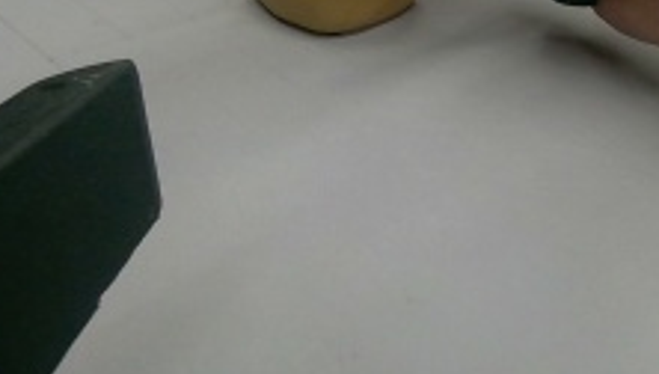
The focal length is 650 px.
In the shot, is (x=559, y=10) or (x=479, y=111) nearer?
(x=479, y=111)

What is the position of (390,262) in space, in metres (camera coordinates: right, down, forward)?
(0.018, 0.022, 0.192)

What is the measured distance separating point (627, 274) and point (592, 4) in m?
0.139

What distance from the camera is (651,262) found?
0.196 metres

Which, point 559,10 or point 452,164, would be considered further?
point 559,10

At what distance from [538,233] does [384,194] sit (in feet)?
0.171

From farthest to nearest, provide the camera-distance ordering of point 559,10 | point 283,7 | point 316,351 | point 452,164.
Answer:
point 559,10, point 283,7, point 452,164, point 316,351

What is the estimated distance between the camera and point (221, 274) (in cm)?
18.7

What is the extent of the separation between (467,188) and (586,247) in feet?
0.145

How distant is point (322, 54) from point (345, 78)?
2.0cm

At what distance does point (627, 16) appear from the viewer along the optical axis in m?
0.259

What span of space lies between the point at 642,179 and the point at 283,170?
0.132m

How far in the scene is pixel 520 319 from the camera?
0.587ft

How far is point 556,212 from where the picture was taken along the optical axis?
211mm

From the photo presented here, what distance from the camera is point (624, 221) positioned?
0.688 ft

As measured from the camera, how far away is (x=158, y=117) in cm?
23.7

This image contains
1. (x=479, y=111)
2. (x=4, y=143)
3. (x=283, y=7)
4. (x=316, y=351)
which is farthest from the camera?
(x=283, y=7)

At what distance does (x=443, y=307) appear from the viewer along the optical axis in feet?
0.594

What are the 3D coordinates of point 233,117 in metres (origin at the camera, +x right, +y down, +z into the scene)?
(-0.034, -0.025, 0.239)

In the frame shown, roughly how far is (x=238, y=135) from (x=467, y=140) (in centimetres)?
8.3

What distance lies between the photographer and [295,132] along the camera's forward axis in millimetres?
236

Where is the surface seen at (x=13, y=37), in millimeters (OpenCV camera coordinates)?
(-121, -59, 269)

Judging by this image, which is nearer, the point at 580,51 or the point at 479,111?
the point at 479,111
